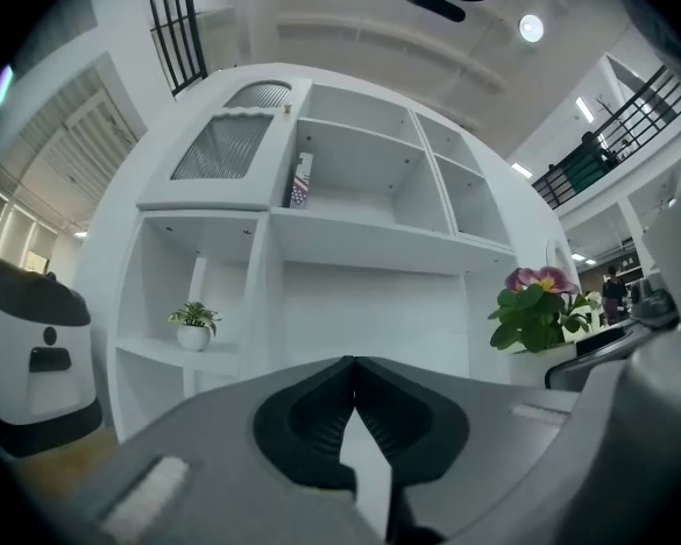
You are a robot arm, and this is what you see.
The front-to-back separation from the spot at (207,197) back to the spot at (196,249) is 131 mm.
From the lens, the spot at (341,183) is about 612 mm away.
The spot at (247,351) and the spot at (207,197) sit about 265 mm from each other.
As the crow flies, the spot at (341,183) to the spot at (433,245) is 411 mm.
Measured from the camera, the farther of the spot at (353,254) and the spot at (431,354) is the spot at (431,354).
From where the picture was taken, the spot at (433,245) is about 388 mm away.
